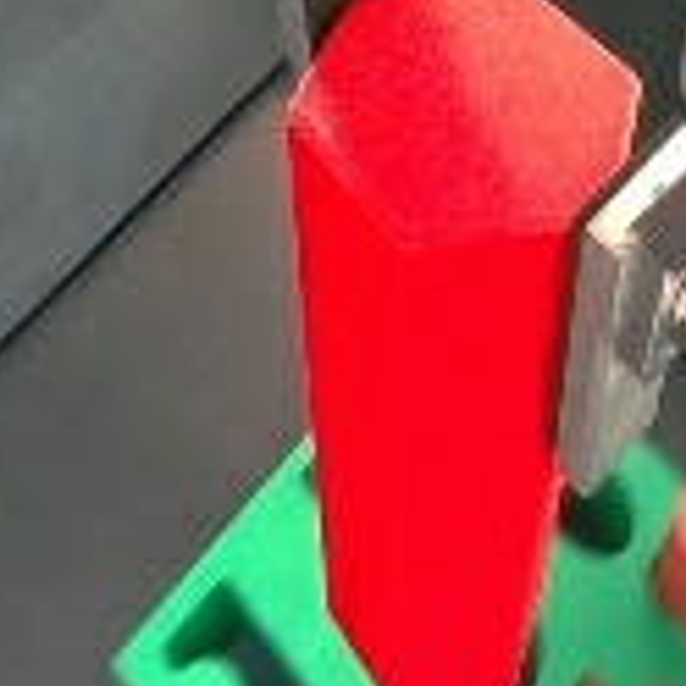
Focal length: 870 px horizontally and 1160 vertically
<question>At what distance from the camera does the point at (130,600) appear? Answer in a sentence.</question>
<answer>From the lens, the point at (130,600) is about 45.8 cm away.</answer>
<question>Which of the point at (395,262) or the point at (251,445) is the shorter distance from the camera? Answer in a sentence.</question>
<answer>The point at (395,262) and the point at (251,445) differ in depth, and the closer of them is the point at (395,262).</answer>
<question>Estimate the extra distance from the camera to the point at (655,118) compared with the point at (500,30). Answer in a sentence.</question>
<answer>The depth of the point at (655,118) exceeds that of the point at (500,30) by 29.7 cm.</answer>
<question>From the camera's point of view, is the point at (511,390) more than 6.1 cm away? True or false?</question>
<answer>true</answer>
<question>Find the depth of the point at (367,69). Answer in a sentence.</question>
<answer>The z-distance from the camera to the point at (367,69) is 13.0 cm.</answer>
